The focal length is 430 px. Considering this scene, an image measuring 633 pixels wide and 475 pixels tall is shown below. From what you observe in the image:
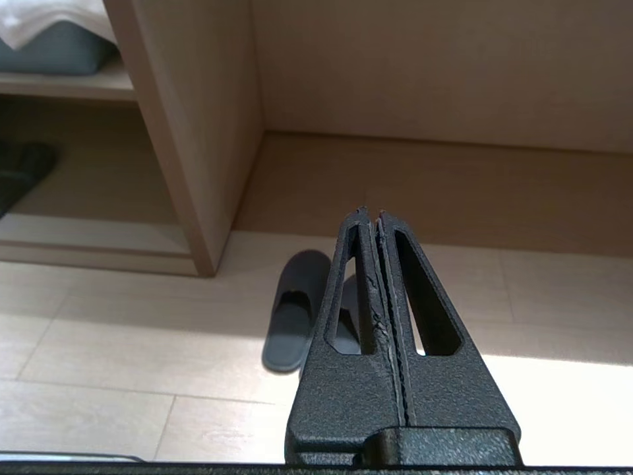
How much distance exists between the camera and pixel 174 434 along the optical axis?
2.301 feet

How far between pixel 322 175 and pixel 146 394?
0.636 metres

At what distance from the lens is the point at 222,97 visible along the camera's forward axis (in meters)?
0.854

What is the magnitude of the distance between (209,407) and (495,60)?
976 mm

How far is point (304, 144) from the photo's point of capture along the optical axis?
3.894 feet

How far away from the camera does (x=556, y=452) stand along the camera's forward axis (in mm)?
654

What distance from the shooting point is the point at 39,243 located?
885 millimetres

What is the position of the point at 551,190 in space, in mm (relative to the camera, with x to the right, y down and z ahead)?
(594, -118, 1036)

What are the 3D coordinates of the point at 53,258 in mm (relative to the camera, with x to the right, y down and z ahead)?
(-550, 45, 917)

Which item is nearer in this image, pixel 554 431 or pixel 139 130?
pixel 554 431

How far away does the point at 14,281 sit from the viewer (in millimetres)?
914

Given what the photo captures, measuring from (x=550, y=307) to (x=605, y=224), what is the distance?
30.4 centimetres

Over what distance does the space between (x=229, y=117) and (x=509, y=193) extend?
69.4cm

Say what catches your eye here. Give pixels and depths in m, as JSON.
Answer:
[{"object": "upright panel", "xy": [194, 164], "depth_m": 0.741}]

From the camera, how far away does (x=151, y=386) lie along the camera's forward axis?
0.757m

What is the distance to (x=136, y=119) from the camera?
1.147 m

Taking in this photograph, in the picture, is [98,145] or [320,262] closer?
[320,262]

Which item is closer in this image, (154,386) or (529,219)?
(154,386)
